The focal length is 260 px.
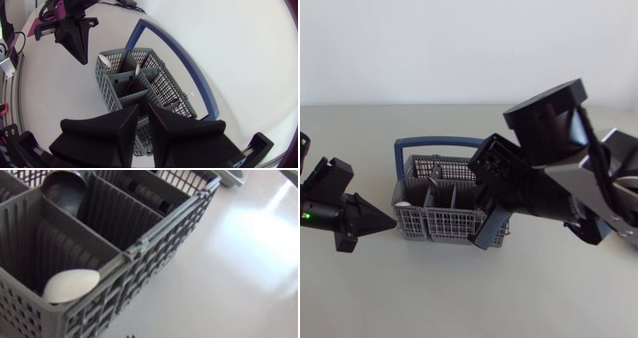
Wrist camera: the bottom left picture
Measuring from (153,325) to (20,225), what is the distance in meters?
0.16

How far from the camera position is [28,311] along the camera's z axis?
0.11 meters

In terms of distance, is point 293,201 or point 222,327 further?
point 293,201

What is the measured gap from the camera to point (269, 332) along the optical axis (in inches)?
11.49

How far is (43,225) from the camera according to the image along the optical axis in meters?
0.16

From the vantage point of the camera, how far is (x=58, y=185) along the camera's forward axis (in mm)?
159

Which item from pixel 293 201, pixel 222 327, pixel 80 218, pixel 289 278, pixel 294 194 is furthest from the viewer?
pixel 294 194

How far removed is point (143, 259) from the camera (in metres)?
0.17

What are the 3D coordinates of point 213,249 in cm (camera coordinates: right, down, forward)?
(9.2, -0.7, 36.4)

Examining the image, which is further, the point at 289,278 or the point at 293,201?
the point at 293,201

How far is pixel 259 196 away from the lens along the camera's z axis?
0.57 meters

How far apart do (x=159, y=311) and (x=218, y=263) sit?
0.424ft

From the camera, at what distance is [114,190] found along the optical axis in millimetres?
188

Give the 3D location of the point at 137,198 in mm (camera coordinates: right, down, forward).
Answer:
(-10, -52, 237)

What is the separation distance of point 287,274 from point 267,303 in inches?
4.07

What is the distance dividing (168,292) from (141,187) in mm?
118

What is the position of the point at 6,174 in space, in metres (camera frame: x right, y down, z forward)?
(-0.104, -0.062, 0.166)

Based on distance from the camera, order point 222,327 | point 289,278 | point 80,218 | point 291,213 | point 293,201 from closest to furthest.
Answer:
1. point 80,218
2. point 222,327
3. point 289,278
4. point 291,213
5. point 293,201

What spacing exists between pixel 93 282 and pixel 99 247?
0.04 meters

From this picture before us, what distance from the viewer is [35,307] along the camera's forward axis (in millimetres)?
104

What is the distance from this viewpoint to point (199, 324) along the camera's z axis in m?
0.27

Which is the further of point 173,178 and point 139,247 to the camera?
point 173,178
